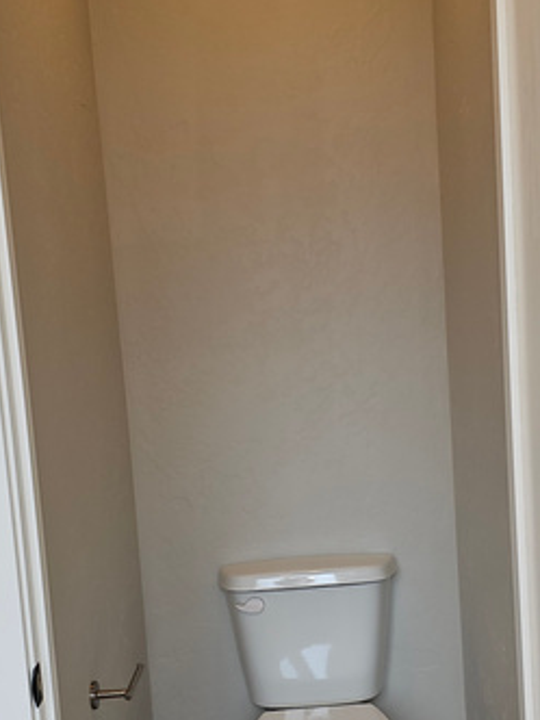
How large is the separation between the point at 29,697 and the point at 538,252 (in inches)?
36.5

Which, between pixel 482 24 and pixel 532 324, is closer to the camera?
pixel 532 324

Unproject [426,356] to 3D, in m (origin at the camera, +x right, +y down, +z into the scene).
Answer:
(0.41, -0.01, 3.01)

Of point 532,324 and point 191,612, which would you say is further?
point 191,612

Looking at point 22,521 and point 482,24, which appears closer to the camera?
point 22,521

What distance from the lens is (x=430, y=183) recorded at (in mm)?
2985

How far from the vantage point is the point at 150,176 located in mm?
3008

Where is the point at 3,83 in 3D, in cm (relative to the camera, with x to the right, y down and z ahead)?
(-44, -45, 198)

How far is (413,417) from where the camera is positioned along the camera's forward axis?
3.03m

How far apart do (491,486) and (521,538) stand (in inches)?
41.0

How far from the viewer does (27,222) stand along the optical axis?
2057 mm

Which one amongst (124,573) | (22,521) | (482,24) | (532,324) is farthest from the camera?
(124,573)

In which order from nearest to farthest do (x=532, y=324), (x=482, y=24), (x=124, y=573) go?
(x=532, y=324), (x=482, y=24), (x=124, y=573)

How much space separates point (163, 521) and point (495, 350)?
1.15 m

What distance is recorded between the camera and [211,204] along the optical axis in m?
3.01

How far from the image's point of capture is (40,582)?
1593 mm

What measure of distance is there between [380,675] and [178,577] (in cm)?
59

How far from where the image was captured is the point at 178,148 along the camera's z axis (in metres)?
3.00

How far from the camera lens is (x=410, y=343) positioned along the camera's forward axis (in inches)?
119

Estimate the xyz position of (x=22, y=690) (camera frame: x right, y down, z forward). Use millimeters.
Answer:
(-328, 440, 1528)

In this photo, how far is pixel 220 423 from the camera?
3.04 meters

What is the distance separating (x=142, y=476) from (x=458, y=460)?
824 millimetres

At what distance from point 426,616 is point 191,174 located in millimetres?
1305
